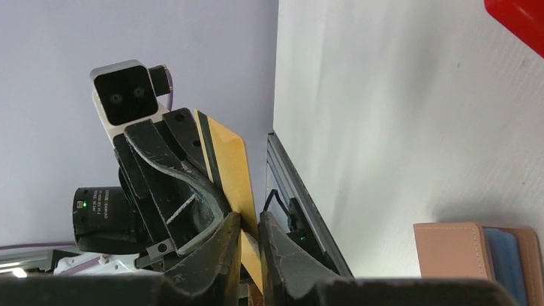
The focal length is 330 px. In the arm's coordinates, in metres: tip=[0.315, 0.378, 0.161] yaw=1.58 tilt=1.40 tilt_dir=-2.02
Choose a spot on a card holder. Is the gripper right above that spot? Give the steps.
Card holder: pixel (452, 244)
Going straight down, the gripper lands at: (519, 189)
Gap right in the image ≈ -0.009 m
Gap up in the image ≈ -0.039 m
Image right, in the arm's axes = (cos(yaw), sin(yaw)) = (cos(1.58), sin(1.58)) = (-0.009, 1.000)
Image up, in the arm's axes = (-sin(yaw), cos(yaw)) = (-1.000, -0.009)
Move = gap right × image right + gap up × image up = -0.009 × (-0.009, 1.000) + (-0.039) × (-1.000, -0.009) = (0.039, -0.009) m
Goal = tip + move = (0.315, 0.378) + (0.039, -0.009) = (0.354, 0.369) m
Length of the move = √(0.039² + (-0.009)²) = 0.040 m
Lined up (within 0.02 m)? 0.040 ≥ 0.02, so no
